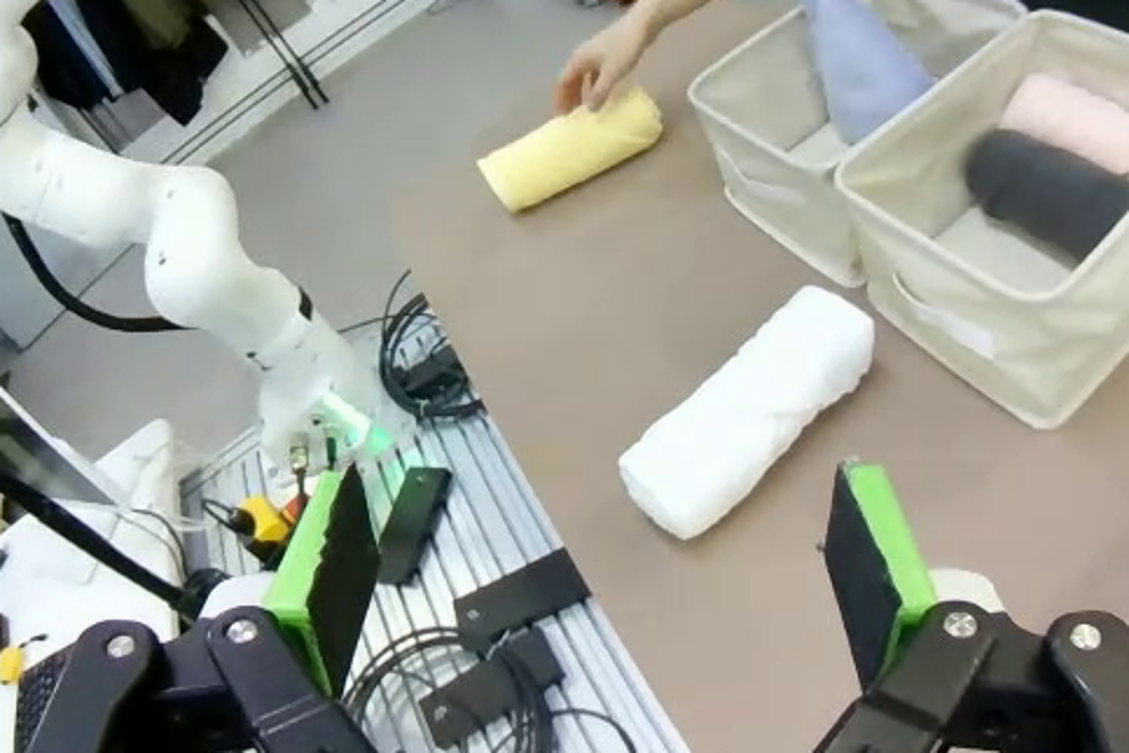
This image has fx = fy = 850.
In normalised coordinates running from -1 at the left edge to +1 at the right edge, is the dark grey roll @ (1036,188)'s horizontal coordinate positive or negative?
Positive

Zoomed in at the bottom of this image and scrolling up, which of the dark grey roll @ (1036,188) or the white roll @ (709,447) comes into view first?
The white roll

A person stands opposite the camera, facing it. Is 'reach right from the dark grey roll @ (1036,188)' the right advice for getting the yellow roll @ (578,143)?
Yes

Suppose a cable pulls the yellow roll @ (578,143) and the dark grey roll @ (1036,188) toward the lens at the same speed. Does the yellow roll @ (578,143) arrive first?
No

